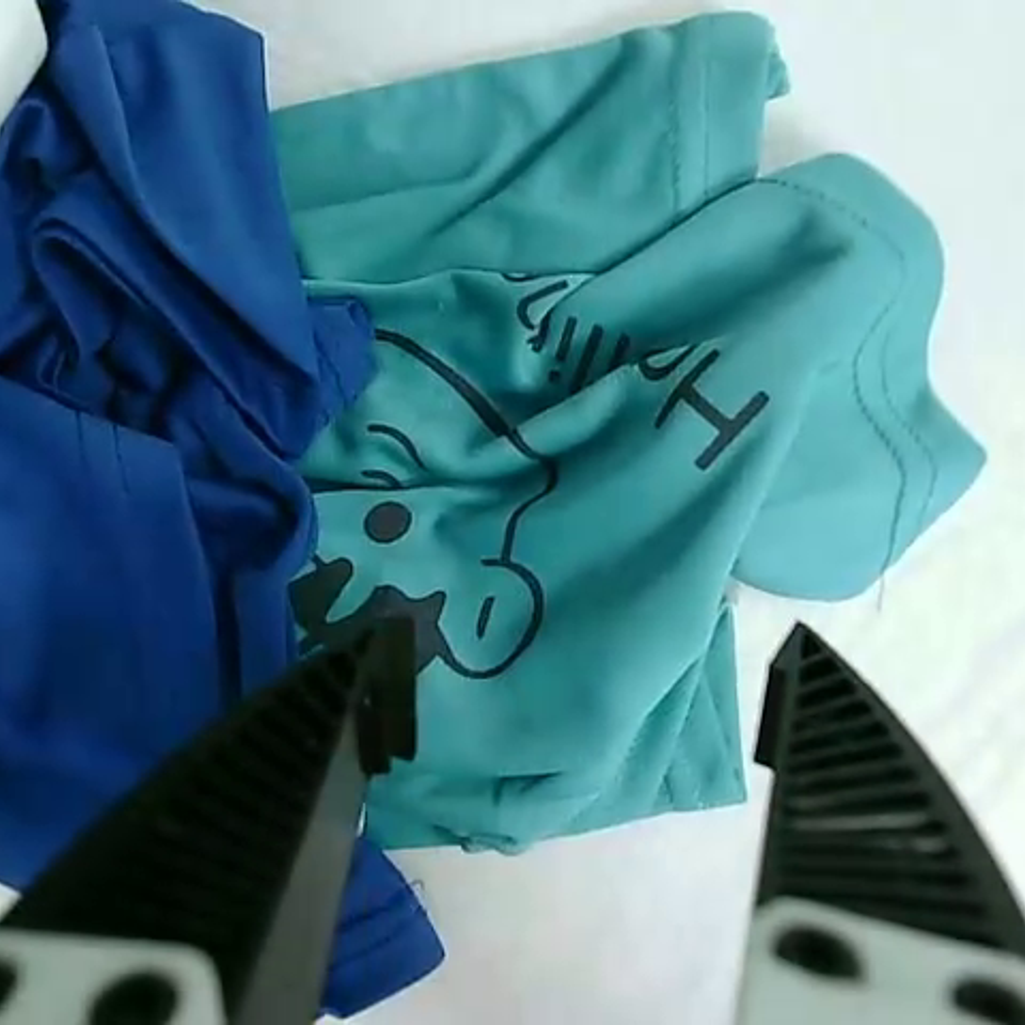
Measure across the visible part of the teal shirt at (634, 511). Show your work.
True span ≈ 17.4 cm
Edges: (535, 58), (700, 807)
Apparent span = √((700 - 535)² + (807 - 58)²) = 767 px
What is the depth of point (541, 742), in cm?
19.9
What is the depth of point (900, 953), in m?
0.07
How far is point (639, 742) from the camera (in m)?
0.21
